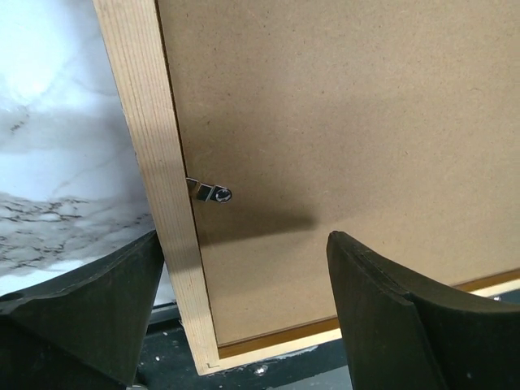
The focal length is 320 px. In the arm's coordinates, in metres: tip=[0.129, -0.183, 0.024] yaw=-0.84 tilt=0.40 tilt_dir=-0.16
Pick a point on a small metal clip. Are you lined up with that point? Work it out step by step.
Small metal clip: at (201, 191)
Spot straight below the gripper: (244, 230)
Offset right in the picture ≈ -0.018 m
Offset up in the picture ≈ 0.025 m
Picture right, in the arm's axes = (cos(yaw), sin(yaw)) = (cos(-0.84), sin(-0.84)) = (0.667, -0.745)
Picture up, in the arm's axes = (-sin(yaw), cos(yaw)) = (0.745, 0.667)
Move = offset right × picture right + offset up × picture up = -0.018 × (0.667, -0.745) + 0.025 × (0.745, 0.667) = (0.007, 0.030) m
Target = tip + move = (0.129, -0.183) + (0.007, 0.030) = (0.136, -0.153) m
Distance to move = √(0.007² + 0.030²) = 0.031 m
Lined up (within 0.02 m)? 0.031 ≥ 0.02, so no
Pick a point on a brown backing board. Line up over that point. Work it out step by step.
Brown backing board: at (361, 118)
Spot straight below the gripper: (244, 230)
Offset right in the picture ≈ 0.056 m
Offset up in the picture ≈ 0.049 m
Picture right, in the arm's axes = (cos(yaw), sin(yaw)) = (cos(-0.84), sin(-0.84)) = (0.667, -0.745)
Picture up, in the arm's axes = (-sin(yaw), cos(yaw)) = (0.745, 0.667)
Move = offset right × picture right + offset up × picture up = 0.056 × (0.667, -0.745) + 0.049 × (0.745, 0.667) = (0.074, -0.009) m
Target = tip + move = (0.129, -0.183) + (0.074, -0.009) = (0.203, -0.192) m
Distance to move = √(0.074² + (-0.009)²) = 0.075 m
Lined up already (within 0.02 m)? 0.075 ≥ 0.02, so no
